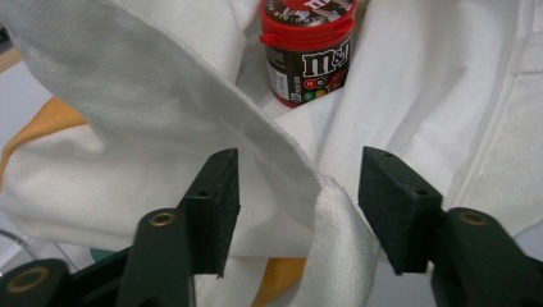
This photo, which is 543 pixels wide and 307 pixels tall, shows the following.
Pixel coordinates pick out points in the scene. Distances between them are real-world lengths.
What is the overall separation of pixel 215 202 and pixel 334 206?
0.096 ft

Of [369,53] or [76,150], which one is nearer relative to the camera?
[76,150]

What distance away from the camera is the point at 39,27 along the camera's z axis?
7.8 centimetres

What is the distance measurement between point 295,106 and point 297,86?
0.85 inches

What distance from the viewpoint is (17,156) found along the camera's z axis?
12.3 cm

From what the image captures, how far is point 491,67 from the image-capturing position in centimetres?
15.6

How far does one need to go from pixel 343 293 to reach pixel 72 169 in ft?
0.430

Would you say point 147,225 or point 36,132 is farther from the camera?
point 36,132

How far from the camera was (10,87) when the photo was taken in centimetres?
29.3

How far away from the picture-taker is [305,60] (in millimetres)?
185

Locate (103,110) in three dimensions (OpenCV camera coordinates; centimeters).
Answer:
(-6.0, -1.5, 9.8)

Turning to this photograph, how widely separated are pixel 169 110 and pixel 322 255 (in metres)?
0.073

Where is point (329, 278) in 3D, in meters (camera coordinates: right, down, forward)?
(0.013, 0.029, 0.064)

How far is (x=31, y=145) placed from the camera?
12.3cm

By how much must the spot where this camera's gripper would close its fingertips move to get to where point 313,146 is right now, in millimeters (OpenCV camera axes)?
(17, -12, 65)

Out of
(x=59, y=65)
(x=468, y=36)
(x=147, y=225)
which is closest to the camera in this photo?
(x=147, y=225)

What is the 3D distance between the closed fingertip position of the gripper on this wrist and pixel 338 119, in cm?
7.5

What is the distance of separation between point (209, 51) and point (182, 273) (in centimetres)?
16.4

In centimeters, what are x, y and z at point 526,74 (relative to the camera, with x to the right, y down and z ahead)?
(13.4, -4.1, 14.5)

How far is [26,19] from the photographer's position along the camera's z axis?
78 millimetres

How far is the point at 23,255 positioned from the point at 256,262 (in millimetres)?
166

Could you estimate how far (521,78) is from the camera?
145mm

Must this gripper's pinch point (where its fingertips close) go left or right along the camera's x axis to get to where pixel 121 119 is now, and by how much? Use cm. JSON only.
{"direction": "left", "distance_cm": 6.4}

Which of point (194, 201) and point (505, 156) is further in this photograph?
point (505, 156)

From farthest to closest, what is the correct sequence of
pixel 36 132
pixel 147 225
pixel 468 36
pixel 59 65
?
pixel 468 36 → pixel 36 132 → pixel 59 65 → pixel 147 225

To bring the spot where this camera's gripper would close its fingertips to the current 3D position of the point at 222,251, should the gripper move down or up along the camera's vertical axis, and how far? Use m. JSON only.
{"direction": "down", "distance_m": 0.019}

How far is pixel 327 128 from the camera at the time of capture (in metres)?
0.182
